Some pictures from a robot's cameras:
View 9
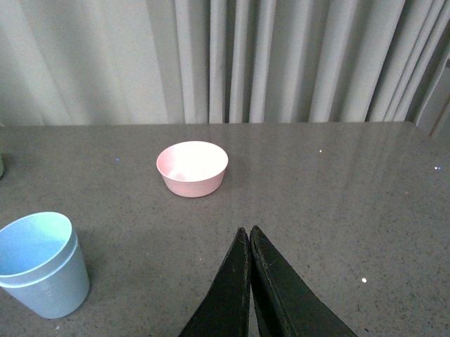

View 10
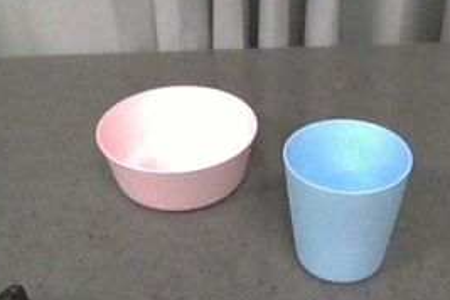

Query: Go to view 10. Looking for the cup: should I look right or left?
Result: right
